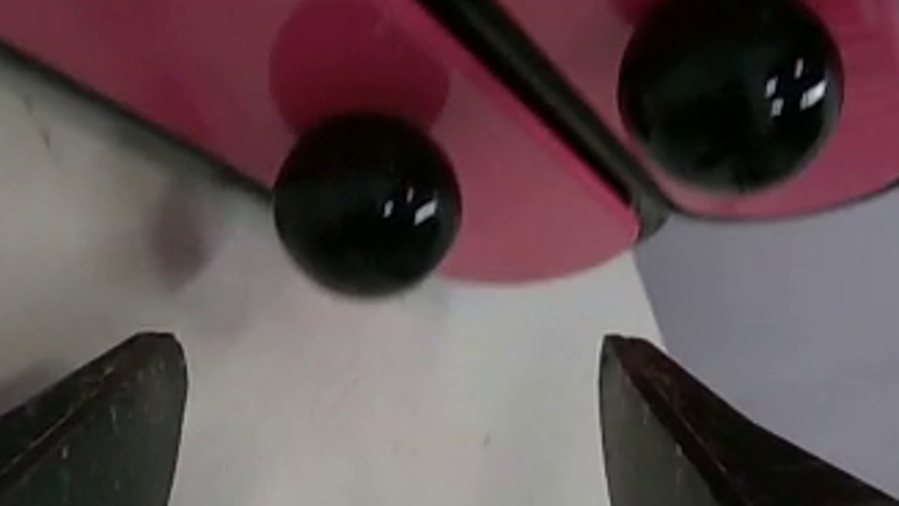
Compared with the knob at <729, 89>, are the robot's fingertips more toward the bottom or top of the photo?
Bottom

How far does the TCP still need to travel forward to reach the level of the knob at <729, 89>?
~2.3 centimetres

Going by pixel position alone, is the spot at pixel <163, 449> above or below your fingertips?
Below

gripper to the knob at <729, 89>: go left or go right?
Right

